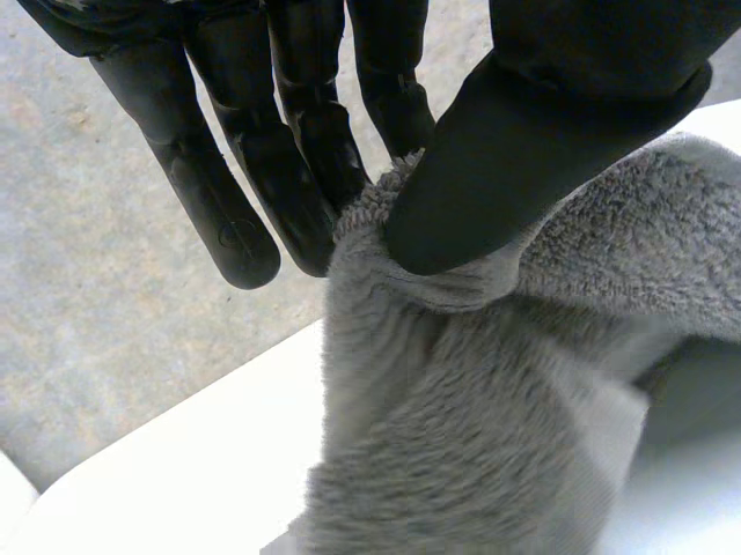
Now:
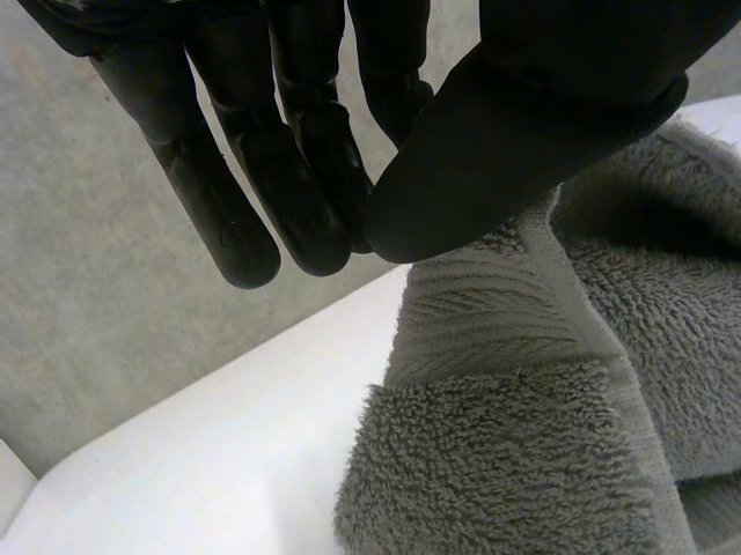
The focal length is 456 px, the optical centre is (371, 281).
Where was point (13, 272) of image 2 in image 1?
[15, 302]
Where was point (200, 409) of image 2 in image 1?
[187, 426]
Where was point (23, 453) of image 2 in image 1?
[27, 470]
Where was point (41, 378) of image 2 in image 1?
[42, 399]
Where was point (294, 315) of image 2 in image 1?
[278, 334]
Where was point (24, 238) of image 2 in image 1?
[25, 271]
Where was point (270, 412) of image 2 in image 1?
[248, 427]
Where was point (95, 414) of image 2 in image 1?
[93, 432]
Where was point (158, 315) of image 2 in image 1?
[149, 337]
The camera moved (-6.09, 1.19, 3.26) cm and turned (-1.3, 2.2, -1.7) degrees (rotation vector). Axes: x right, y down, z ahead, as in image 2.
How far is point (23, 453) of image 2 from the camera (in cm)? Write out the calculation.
Same point in image 1: (27, 470)
Lens distortion: small
Corrected for the turn = (27, 470) rotated by (1.3, -2.2, 1.7) degrees = (-4, 453)
Disparity in x = -4 − 23 = -27 px
Pixels from centre = -4 − 371 = -375 px
Depth = (focal length × move right − pixels from centre × move ahead) / disparity = (456 × (-6.09) − (-375) × 3.26) / (-27) = (-2777.04 − (-1222.5)) / (-27) = -1554.54 / (-27) = 57.6 cm
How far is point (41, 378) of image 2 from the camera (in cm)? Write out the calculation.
Same point in image 1: (42, 399)
Lens distortion: small
Corrected for the turn = (42, 399) rotated by (1.3, -2.2, 1.7) degrees = (13, 381)
Disparity in x = 13 − 41 = -28 px
Pixels from centre = 13 − 371 = -358 px
Depth = (focal length × move right − pixels from centre × move ahead) / disparity = (456 × (-6.09) − (-358) × 3.26) / (-28) = (-2777.04 − (-1167.08)) / (-28) = -1609.96 / (-28) = 57.5 cm
